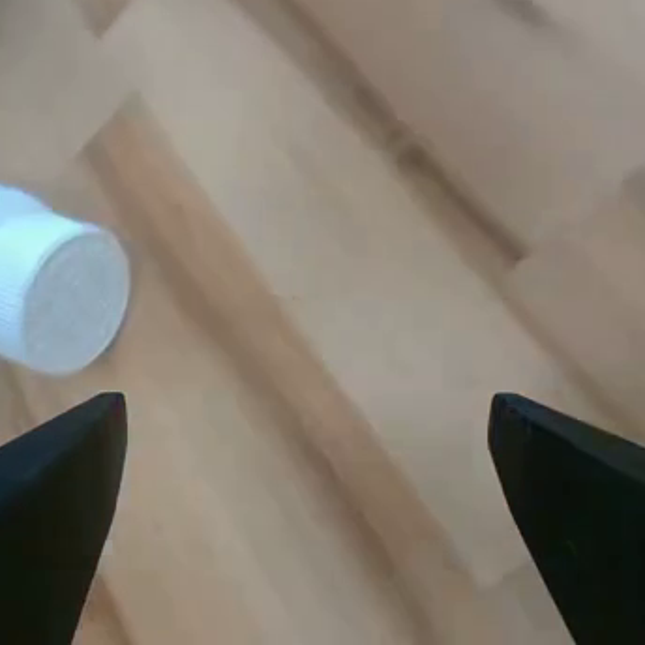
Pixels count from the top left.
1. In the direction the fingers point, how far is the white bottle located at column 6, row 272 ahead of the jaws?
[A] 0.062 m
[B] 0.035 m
[A] 0.062 m
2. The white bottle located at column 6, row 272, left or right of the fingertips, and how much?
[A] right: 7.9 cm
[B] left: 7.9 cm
[B] left: 7.9 cm
